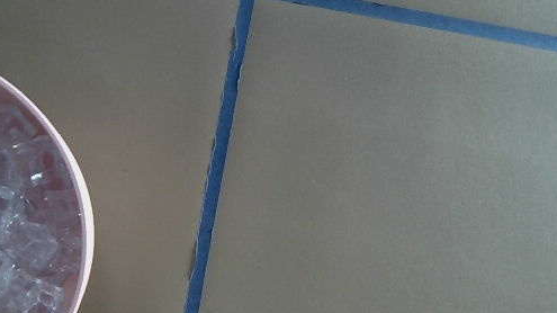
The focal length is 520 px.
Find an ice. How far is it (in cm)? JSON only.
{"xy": [32, 246], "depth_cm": 31.5}
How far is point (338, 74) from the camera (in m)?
0.363
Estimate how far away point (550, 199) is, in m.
0.368
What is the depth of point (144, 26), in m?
0.360
